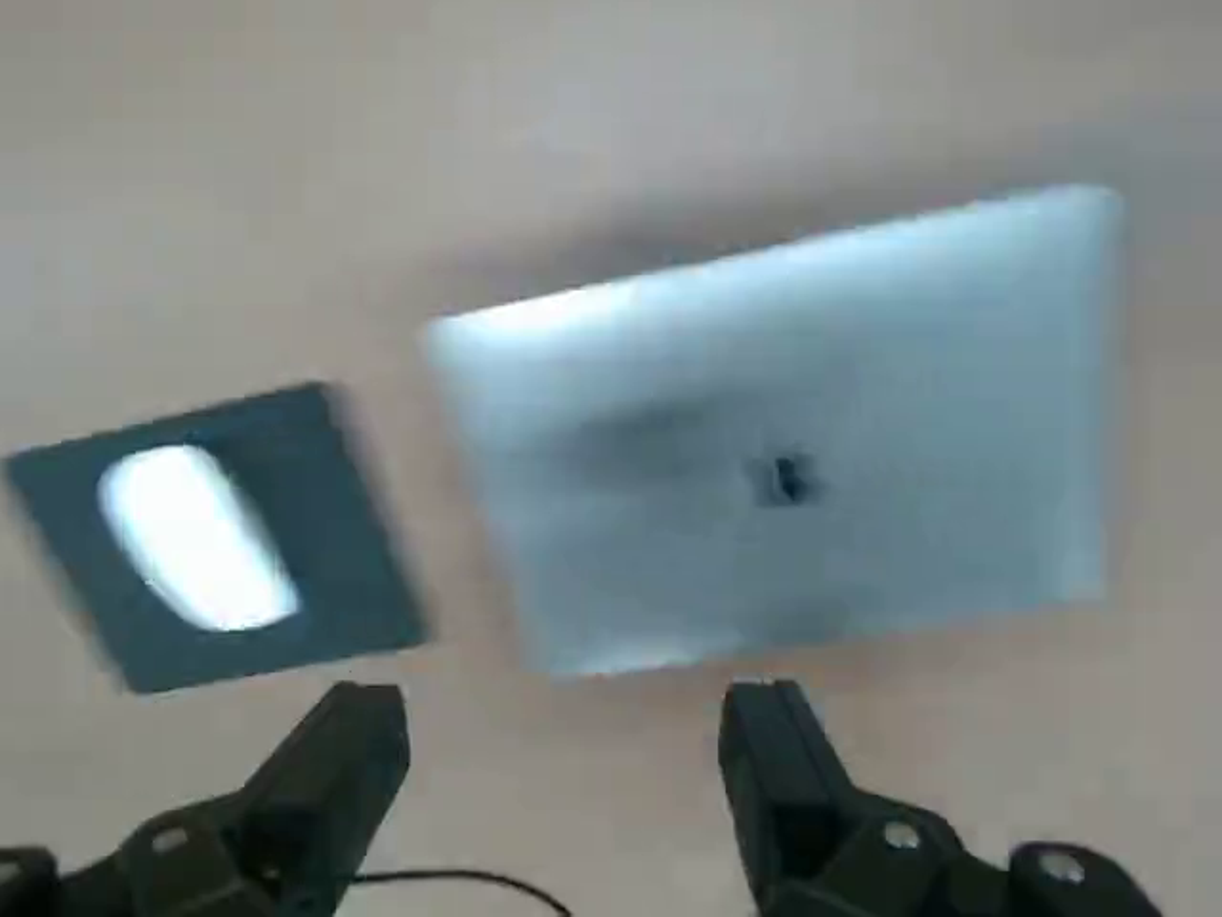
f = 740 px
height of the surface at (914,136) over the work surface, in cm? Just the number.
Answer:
0.0
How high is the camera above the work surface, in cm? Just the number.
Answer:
35.5
